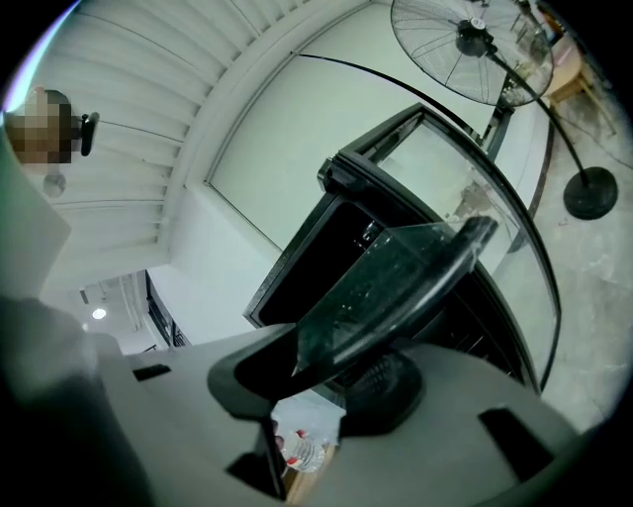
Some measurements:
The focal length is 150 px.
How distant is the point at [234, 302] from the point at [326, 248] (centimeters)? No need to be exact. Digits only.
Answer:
131
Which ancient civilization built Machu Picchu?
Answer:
The Inca
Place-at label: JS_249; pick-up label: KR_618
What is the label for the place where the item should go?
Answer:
The item should go to JS_249.
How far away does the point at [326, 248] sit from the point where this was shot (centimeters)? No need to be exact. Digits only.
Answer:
27
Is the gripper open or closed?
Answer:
I can't tell for sure from this view whether the gripper is open or closed.
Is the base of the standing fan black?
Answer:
Yes, it's black.
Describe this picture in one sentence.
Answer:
A tilted fisheye view from a gripper shows a black appliance-like object with an open clear-paned door, a standing fan on the floor, pale walls, and a person with a blurred face at the left edge.
